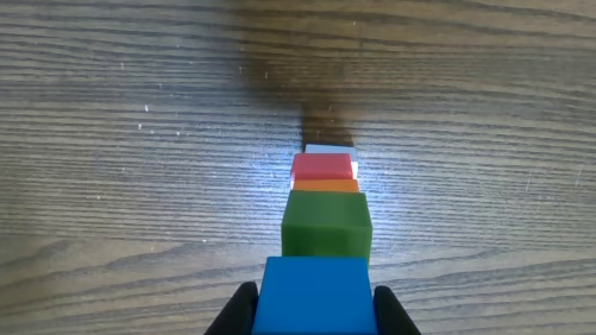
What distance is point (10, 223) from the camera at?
Depth: 23.8 cm.
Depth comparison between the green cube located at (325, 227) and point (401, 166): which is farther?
Looks like point (401, 166).
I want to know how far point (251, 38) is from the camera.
Estimated at 19.5 cm.
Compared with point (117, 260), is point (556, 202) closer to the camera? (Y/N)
Y
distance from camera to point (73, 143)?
About 21.9 cm.
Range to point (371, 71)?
Maybe 19.5 cm.
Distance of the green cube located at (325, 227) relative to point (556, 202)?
16.5 cm or so.
